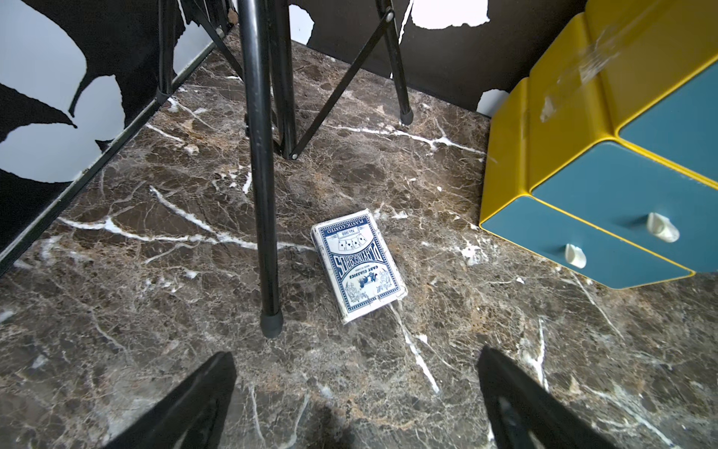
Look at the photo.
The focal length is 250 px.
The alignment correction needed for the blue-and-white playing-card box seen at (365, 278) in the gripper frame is 12 millimeters right and 66 millimeters down.
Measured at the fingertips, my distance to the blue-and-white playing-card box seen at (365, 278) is 142 millimeters.
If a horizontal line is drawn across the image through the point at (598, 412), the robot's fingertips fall above it.
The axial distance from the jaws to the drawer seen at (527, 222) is 180 millimeters.
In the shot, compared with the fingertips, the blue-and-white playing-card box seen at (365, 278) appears higher.
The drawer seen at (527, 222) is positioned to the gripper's right.
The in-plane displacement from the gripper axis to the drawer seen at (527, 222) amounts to 191 millimeters right and 39 millimeters down.
